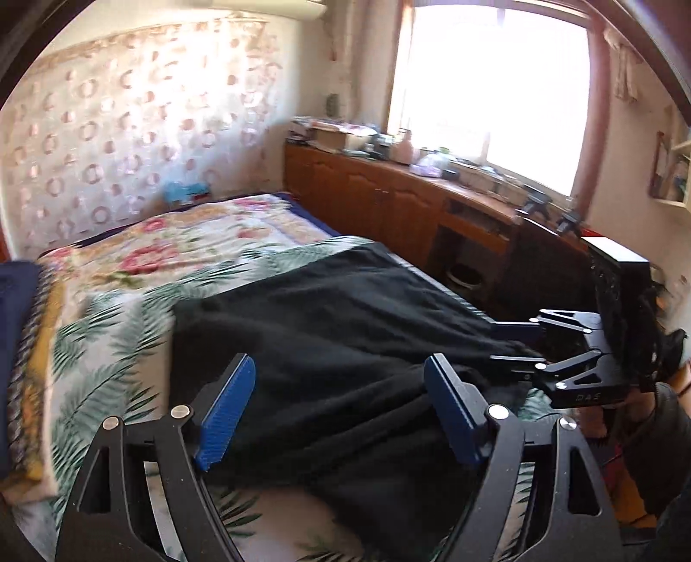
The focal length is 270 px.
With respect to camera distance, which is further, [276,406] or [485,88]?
[485,88]

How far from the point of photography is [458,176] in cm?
137.2

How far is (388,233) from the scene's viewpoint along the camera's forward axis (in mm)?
1507

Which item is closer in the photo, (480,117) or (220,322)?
(220,322)

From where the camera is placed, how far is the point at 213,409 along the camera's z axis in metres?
0.07

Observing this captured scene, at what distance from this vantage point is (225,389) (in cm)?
8.4

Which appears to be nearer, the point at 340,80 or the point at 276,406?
the point at 276,406

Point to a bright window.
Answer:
[497, 87]

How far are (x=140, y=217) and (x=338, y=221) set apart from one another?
4.756 ft

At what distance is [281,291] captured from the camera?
32.6 cm

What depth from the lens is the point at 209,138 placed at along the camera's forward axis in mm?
1510

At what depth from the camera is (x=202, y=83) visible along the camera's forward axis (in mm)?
1219

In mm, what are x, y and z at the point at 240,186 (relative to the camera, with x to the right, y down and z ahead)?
(-774, -815, 1875)

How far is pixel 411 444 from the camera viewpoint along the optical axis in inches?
6.92

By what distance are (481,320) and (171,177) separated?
1.99m

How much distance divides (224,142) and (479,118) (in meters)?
1.74

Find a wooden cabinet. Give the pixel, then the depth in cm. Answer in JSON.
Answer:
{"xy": [380, 195], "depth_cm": 144.8}

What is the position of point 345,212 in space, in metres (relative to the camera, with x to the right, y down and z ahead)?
(0.039, -0.511, 1.704)

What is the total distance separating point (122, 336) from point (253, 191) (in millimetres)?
1986
